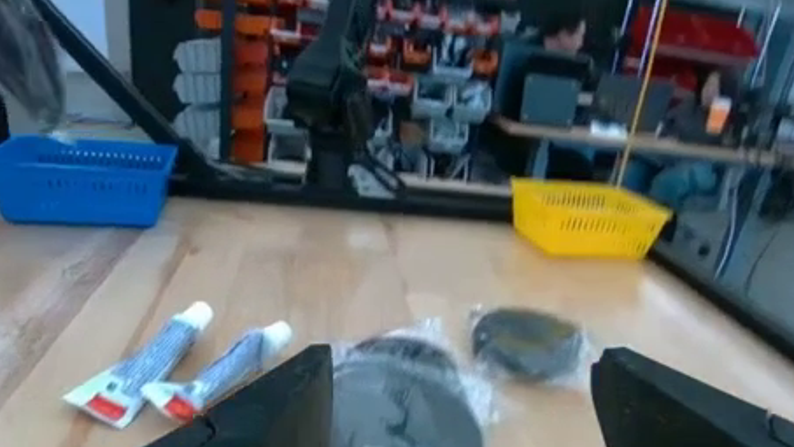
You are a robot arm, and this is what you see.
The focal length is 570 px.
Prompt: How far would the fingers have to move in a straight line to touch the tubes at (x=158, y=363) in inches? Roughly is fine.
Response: Approx. 10 in.

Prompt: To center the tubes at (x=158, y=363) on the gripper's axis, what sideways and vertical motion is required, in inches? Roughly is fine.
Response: Left: 6 in, down: 4 in.

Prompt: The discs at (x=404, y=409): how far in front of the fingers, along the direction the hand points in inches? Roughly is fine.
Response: Approx. 7 in.

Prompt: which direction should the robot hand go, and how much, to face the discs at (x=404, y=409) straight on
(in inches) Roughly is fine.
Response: Left: 1 in, down: 5 in.

